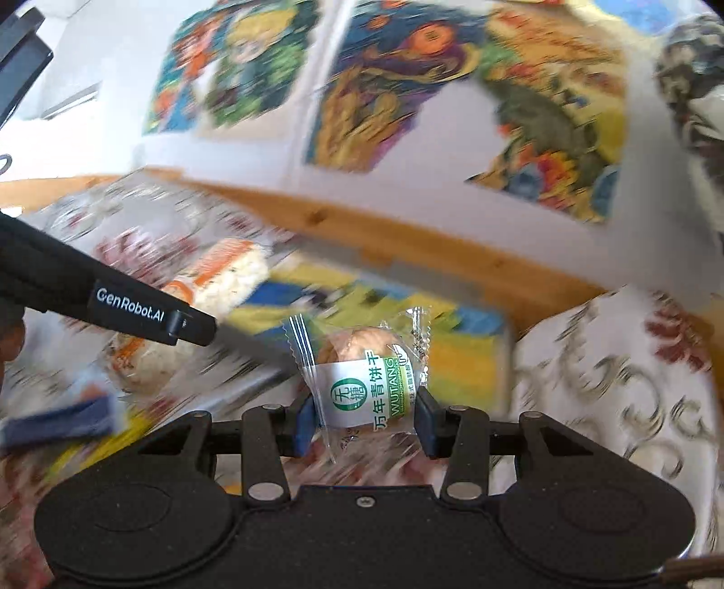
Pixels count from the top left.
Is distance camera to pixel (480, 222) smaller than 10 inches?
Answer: No
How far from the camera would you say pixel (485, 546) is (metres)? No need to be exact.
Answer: 0.04
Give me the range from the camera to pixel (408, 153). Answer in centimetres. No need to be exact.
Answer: 52
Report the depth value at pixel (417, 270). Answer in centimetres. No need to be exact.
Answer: 49
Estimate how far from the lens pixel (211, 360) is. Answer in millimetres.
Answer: 331
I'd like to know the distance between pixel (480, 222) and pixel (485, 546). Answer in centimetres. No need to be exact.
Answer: 52
